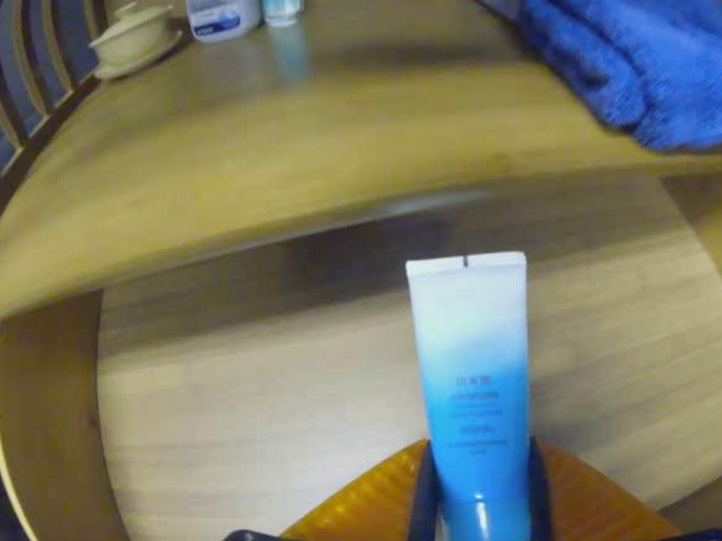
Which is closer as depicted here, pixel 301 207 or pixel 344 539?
pixel 344 539

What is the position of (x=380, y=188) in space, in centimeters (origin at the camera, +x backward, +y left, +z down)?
(-11.5, -0.5, -2.6)

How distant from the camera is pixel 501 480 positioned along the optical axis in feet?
0.347

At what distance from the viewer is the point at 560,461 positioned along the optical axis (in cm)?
10.2

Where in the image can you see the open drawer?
(227, 392)

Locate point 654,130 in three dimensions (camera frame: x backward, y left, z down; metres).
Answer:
(-0.105, -0.095, -0.059)

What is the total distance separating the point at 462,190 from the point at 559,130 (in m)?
0.049

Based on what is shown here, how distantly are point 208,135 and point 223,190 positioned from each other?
40 mm

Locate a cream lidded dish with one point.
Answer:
(134, 36)

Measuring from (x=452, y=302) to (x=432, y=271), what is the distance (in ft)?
0.037

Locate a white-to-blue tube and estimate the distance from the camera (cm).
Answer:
[470,398], 11.2 cm

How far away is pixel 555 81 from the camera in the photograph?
14.2 cm

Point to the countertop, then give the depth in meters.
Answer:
[277, 155], 0.129 meters

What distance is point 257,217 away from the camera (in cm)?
11.5

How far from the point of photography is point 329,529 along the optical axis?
3.11 inches

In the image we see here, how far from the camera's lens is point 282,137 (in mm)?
134

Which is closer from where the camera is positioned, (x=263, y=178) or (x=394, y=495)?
(x=394, y=495)

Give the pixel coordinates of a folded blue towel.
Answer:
(676, 61)

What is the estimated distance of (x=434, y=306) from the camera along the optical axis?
4.42 inches

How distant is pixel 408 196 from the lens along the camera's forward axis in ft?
0.373

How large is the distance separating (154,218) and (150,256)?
0.051 feet

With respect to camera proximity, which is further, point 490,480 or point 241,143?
point 241,143
